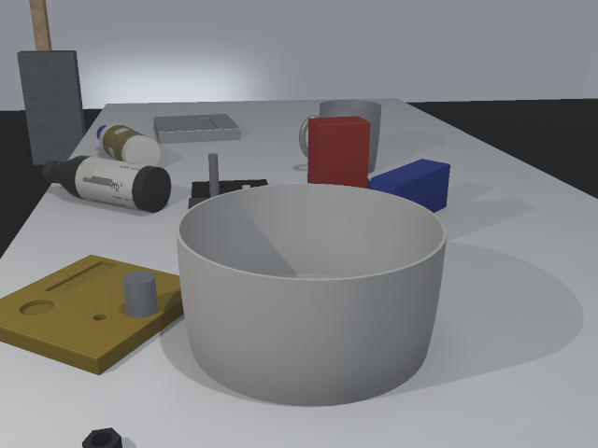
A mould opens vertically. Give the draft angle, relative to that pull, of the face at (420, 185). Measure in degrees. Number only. 0
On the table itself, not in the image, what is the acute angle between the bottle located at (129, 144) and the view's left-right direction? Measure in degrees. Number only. 55
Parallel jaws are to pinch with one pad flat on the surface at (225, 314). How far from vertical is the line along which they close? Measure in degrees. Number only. 88
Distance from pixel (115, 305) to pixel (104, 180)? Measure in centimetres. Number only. 28.9
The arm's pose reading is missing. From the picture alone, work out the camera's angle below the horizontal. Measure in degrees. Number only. 21
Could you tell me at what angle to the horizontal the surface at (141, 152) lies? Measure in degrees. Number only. 90
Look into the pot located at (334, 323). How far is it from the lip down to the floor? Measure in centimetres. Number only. 8.7
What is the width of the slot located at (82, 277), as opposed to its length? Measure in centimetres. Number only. 2.0
